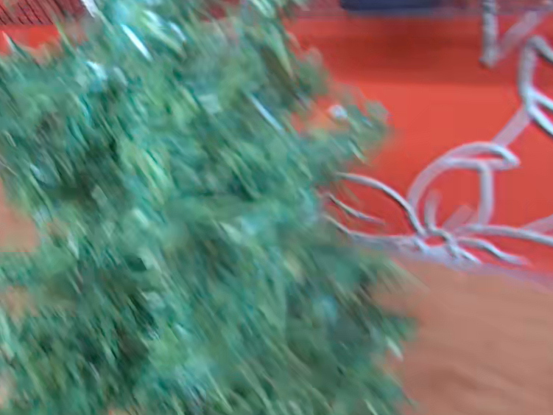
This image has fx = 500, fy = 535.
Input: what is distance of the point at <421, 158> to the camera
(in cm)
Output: It's about 61 cm away.
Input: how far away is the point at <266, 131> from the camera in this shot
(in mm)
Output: The point at <266, 131> sits about 210 mm away.
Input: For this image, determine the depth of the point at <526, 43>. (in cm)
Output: The point at <526, 43> sits about 54 cm away.
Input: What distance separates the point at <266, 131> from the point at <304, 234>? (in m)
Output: Straight line: 0.04 m.
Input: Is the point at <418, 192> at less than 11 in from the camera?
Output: no
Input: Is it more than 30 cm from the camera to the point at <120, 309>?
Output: no
